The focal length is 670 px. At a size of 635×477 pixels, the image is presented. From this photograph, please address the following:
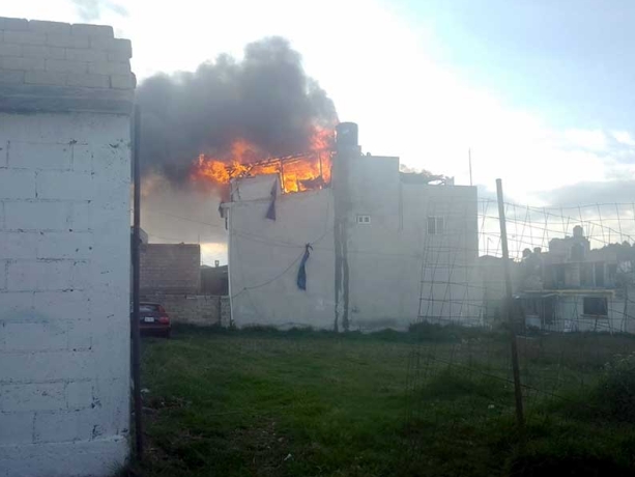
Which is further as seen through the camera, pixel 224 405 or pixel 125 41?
pixel 224 405

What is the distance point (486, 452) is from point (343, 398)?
3605 millimetres

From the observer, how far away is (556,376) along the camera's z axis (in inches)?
425

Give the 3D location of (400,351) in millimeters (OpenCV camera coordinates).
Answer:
(2402, 3261, 19380)

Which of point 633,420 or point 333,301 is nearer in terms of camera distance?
point 633,420

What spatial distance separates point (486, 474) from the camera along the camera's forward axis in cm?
605

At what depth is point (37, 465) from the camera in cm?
558

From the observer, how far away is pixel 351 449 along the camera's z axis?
686 centimetres

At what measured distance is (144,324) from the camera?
2183cm

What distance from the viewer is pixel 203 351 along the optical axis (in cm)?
1687

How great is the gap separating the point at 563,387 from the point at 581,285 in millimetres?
15683

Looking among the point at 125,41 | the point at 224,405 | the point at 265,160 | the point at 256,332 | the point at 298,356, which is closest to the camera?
the point at 125,41

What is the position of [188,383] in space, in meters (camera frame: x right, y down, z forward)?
(-2.02, 2.25, 10.37)

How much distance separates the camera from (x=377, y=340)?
946 inches

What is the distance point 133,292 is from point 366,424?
312cm

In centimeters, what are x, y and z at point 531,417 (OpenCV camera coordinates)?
(223, 186, 698)

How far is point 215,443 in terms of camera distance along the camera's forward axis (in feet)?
23.0

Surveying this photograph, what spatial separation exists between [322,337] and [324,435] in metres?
17.5

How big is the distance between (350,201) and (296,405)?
720 inches

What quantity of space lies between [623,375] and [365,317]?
64.1ft

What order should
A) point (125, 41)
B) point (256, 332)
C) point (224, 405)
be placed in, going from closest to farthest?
point (125, 41), point (224, 405), point (256, 332)

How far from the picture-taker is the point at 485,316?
29.3ft

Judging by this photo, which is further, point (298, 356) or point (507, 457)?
point (298, 356)
